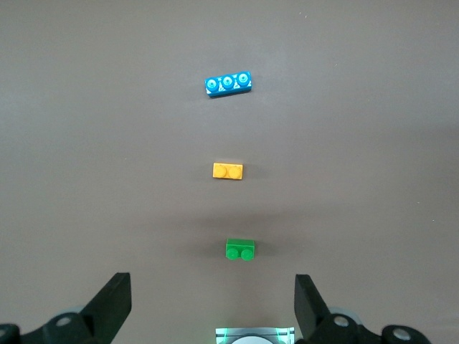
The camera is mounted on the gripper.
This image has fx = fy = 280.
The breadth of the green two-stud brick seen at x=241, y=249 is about 0.041 metres.
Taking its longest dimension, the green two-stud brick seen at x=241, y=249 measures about 0.062 metres.
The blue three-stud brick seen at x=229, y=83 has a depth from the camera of 0.565 metres.
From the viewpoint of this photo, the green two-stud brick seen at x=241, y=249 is 0.618 metres away.
